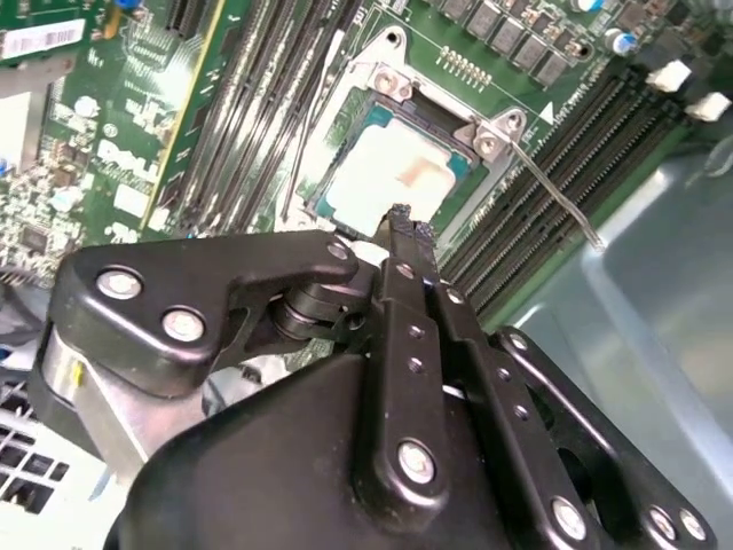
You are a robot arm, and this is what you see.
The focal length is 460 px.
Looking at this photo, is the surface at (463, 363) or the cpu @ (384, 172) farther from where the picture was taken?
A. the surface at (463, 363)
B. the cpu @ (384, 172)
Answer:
B
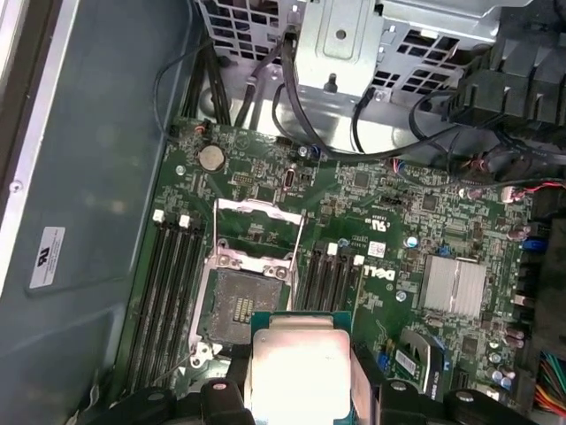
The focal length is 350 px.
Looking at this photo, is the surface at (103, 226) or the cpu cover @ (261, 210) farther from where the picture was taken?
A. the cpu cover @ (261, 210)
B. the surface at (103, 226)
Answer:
A
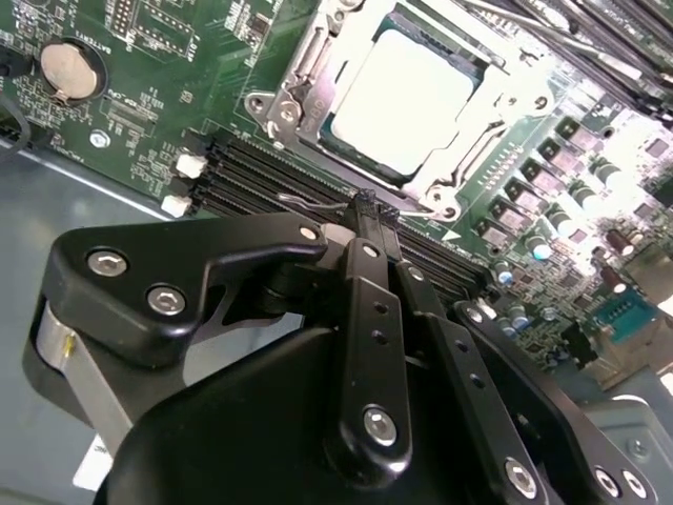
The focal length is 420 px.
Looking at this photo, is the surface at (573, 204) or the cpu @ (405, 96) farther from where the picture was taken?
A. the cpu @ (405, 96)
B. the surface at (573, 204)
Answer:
B
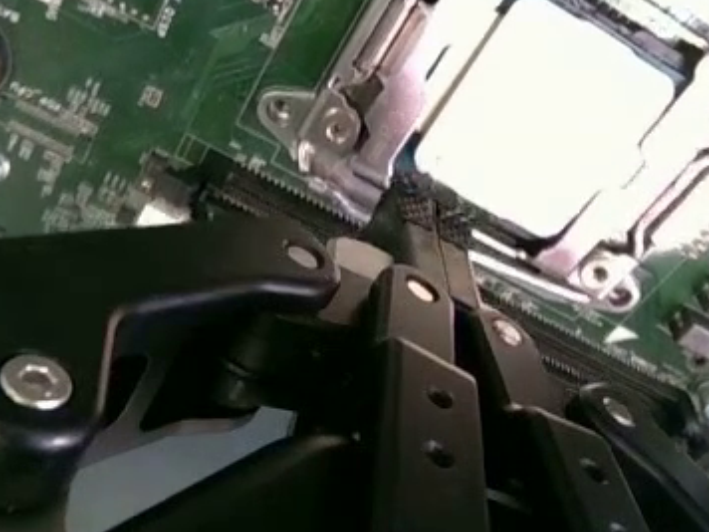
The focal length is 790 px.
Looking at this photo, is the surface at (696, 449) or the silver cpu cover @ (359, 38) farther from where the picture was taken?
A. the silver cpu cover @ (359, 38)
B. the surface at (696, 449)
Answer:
B
